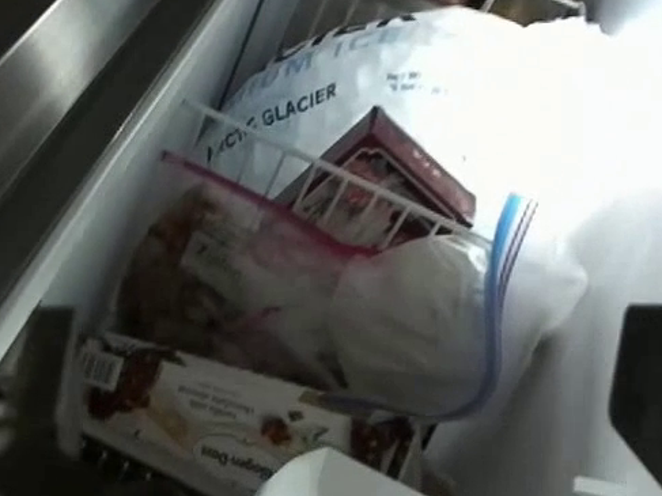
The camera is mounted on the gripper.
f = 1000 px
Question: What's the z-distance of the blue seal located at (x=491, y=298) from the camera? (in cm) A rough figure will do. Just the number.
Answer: 73

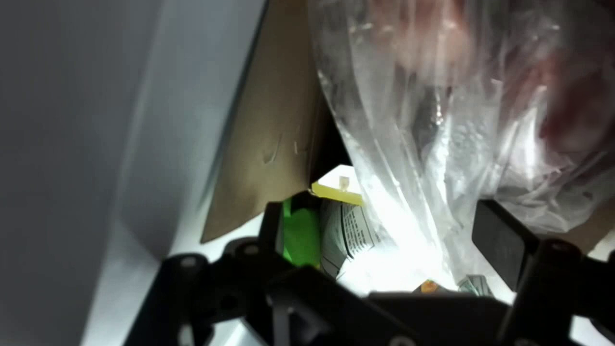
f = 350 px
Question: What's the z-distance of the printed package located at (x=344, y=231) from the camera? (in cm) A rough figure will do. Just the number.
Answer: 25

